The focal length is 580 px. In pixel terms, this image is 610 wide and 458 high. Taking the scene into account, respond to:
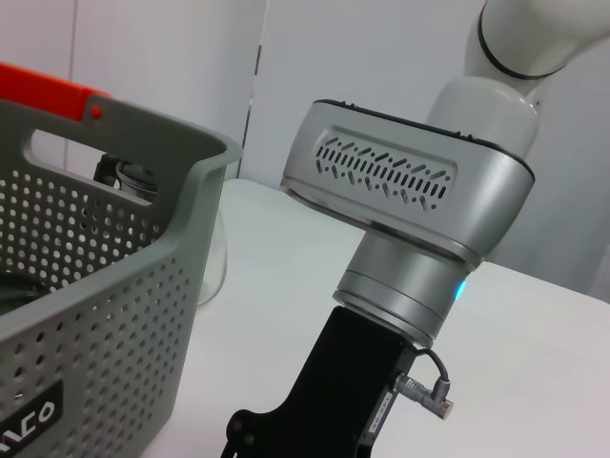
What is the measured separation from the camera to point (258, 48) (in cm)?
85.8

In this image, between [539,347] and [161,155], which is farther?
[539,347]

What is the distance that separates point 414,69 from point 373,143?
607 millimetres

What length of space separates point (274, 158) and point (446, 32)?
307mm

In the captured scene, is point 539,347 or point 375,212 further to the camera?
point 539,347

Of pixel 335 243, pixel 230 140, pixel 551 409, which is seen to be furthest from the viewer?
pixel 335 243

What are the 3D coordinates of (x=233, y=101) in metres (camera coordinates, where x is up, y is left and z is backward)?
(0.189, 0.093, -0.842)

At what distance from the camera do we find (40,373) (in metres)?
0.23

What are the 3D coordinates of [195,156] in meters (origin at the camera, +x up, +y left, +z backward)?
(0.048, 0.065, -0.366)

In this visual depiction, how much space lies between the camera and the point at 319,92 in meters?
0.86

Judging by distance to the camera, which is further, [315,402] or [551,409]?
[551,409]

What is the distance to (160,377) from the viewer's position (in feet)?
1.12

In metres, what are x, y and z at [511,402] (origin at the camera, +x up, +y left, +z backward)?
(-0.147, -0.183, -0.506)

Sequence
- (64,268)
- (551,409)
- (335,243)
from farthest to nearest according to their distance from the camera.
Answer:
(335,243)
(551,409)
(64,268)

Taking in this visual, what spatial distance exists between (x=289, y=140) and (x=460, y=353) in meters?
0.45

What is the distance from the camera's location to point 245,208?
2.637ft

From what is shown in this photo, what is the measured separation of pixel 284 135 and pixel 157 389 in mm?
606

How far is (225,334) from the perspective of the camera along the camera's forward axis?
0.51m

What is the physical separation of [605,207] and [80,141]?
74.9cm

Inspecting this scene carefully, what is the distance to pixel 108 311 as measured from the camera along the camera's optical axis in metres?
0.26

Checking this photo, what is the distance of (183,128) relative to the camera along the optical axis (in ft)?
1.20

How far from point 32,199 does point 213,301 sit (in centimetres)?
19.1

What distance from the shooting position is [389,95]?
2.742 ft
